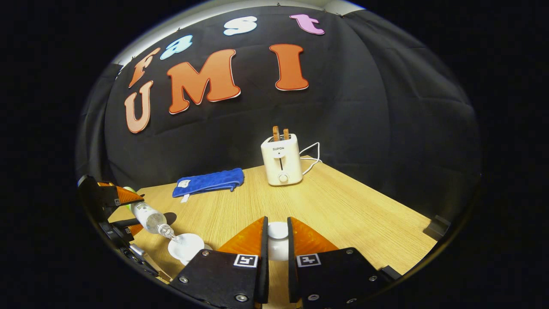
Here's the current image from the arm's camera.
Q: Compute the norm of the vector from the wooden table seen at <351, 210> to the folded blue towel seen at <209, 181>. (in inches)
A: 21.0 in
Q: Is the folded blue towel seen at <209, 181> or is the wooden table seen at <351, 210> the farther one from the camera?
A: the folded blue towel
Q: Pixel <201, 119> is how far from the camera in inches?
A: 22.2 in
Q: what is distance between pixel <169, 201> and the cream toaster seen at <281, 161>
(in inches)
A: 19.8 in
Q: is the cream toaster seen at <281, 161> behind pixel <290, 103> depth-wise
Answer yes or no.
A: no
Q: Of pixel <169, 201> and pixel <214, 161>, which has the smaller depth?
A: pixel <169, 201>
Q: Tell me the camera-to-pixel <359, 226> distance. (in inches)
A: 8.0 in
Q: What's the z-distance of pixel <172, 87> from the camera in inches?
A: 18.1 in
